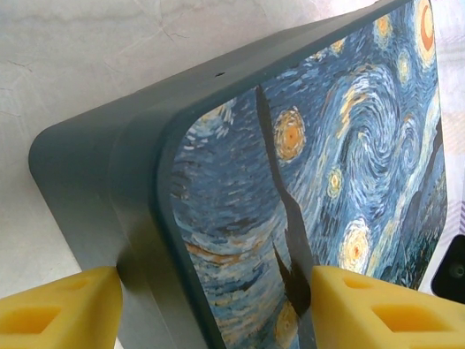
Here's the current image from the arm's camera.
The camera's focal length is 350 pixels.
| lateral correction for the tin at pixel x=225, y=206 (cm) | right: 0.2 |
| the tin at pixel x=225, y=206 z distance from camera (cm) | 6.9 |
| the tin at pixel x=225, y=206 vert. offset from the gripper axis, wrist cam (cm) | up: 3.3 |
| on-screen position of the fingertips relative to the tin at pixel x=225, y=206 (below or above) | below |
